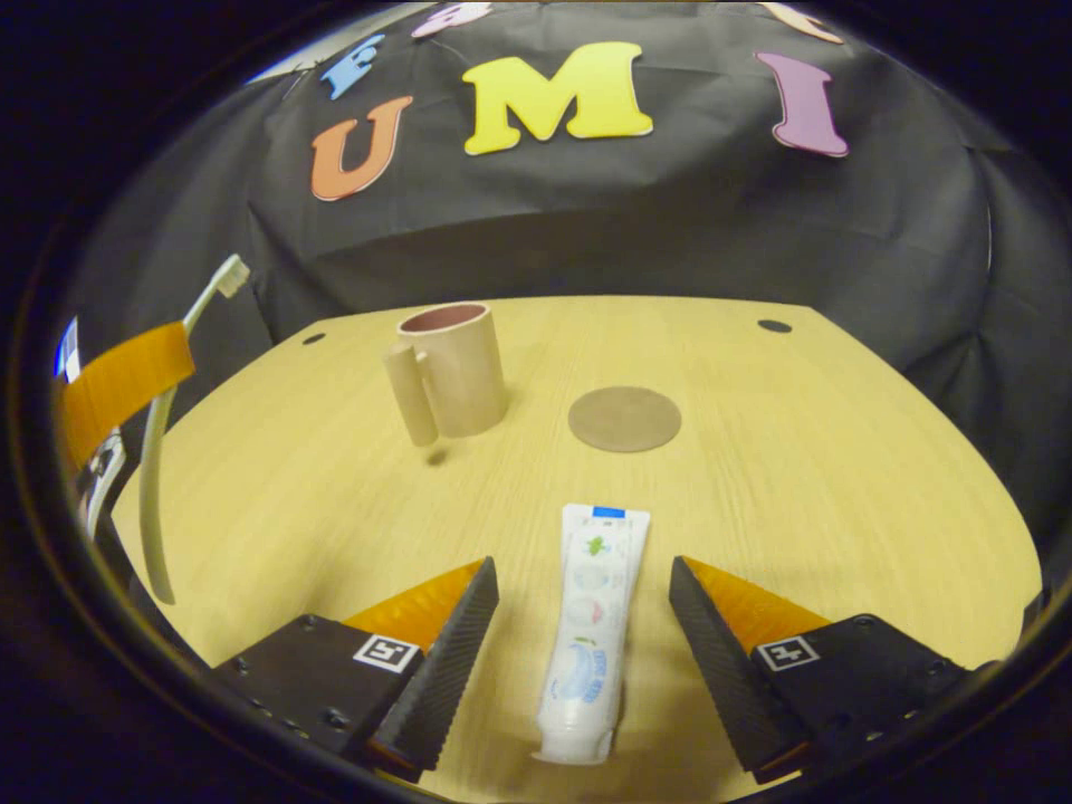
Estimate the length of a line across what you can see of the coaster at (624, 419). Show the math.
Actual size ≈ 9.0 cm
Opposite edges: (568, 419), (681, 419)
Size in pixels = 681 − 568 = 113 px
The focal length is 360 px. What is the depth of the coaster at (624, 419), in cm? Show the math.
Distance = focal length × actual size ÷ size in pixels = 360 × 9.0 ÷ 113 = 28.7 cm
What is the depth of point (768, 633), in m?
0.077
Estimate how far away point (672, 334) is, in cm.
42.4
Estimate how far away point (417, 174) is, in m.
0.488
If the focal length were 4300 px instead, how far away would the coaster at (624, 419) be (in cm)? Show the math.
Distance = focal length × actual size ÷ size in pixels = 4300 × 9.0 ÷ 113 = 342.5 cm
